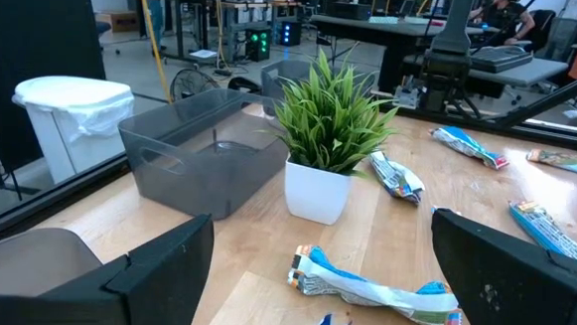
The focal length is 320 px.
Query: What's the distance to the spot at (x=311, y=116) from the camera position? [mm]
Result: Roughly 295 millimeters.
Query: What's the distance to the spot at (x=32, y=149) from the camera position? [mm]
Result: Roughly 1786 millimeters.
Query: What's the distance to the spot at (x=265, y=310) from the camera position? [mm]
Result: Roughly 245 millimeters.
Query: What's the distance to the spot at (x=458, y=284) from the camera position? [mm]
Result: Roughly 91 millimeters.
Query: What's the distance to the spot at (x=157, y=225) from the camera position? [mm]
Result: Roughly 322 millimeters.
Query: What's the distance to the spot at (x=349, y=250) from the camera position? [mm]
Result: Roughly 311 millimeters.
